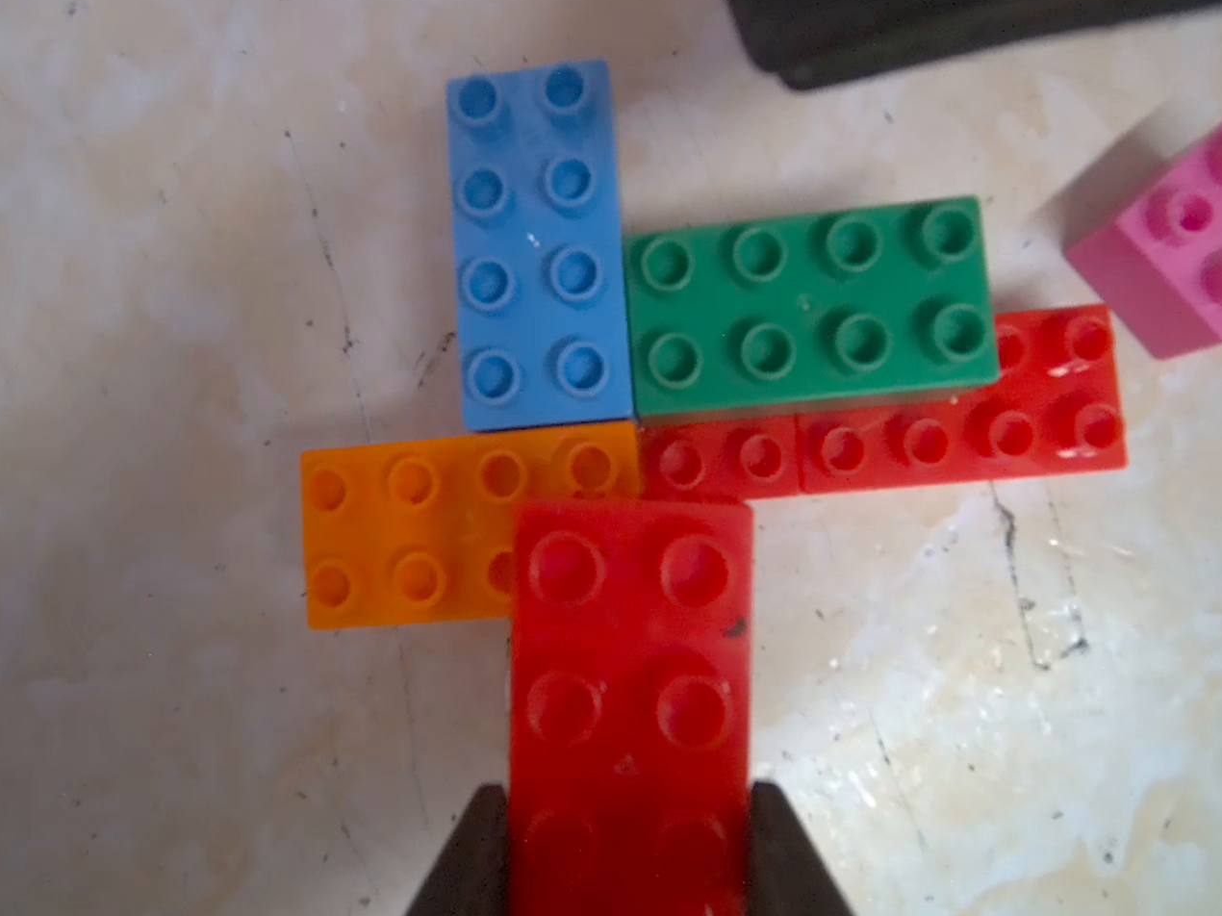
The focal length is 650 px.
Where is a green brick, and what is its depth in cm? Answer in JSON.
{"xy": [801, 312], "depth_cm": 11.6}
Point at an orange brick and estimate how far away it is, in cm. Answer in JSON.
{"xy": [410, 508], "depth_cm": 11.7}
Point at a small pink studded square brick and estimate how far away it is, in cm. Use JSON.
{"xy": [1218, 240], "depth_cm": 12.8}
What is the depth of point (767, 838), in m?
0.081
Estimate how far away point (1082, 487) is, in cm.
14.6
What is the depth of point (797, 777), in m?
0.148
